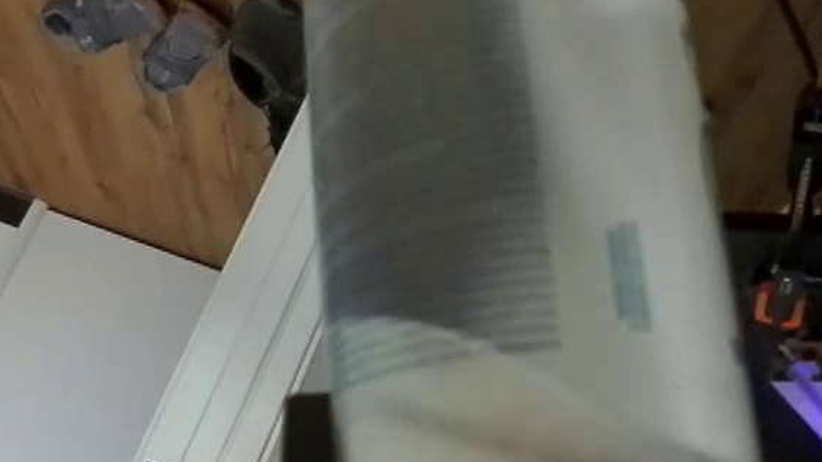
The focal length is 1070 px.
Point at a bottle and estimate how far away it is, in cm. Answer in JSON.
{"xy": [543, 416], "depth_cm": 13.4}
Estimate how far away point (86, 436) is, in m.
2.883
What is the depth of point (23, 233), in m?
3.193
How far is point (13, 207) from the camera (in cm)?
325.3
